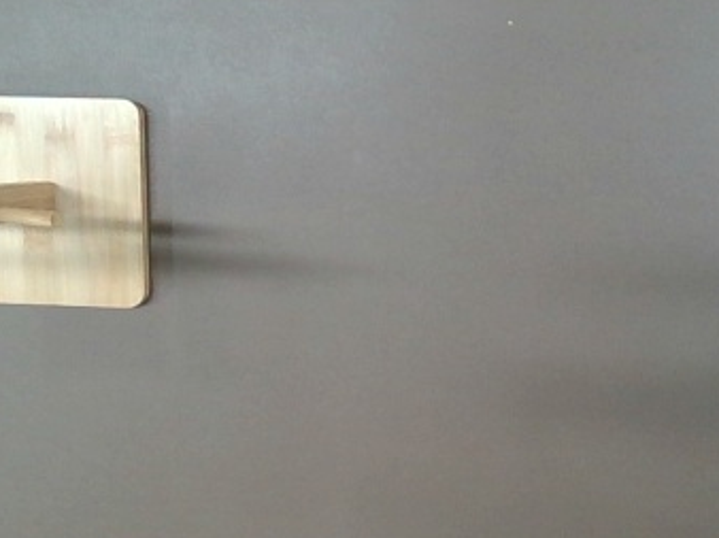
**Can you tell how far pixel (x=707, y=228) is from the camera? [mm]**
about 610 millimetres

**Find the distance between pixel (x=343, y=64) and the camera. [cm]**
about 62.3 centimetres

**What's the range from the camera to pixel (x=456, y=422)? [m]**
about 0.653 metres

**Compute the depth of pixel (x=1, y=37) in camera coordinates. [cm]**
about 64.9 centimetres

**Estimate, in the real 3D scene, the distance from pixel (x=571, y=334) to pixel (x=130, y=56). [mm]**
about 399 millimetres

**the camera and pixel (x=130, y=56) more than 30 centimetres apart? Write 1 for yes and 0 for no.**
1

